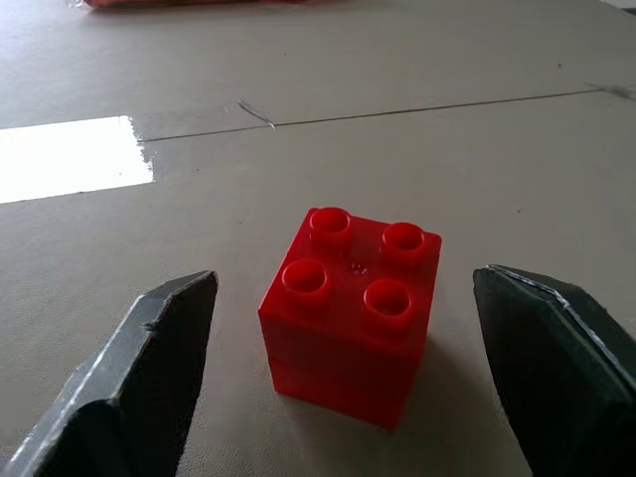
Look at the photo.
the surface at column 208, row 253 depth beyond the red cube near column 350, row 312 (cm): 6
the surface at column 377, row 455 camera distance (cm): 10
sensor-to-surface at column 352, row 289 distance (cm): 9
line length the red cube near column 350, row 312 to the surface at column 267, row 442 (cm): 4
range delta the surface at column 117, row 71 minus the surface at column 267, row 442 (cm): 15
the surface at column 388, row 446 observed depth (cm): 10
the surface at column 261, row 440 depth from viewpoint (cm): 10
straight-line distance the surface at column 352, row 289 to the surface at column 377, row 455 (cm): 4
